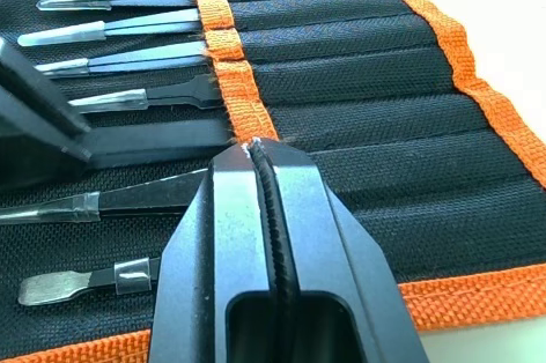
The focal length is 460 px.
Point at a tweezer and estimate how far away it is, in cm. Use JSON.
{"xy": [183, 20], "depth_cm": 14.1}
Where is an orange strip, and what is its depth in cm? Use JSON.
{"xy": [528, 291], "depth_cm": 8.8}
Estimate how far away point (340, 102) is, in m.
0.121
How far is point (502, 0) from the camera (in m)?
0.141
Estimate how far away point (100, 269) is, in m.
0.092
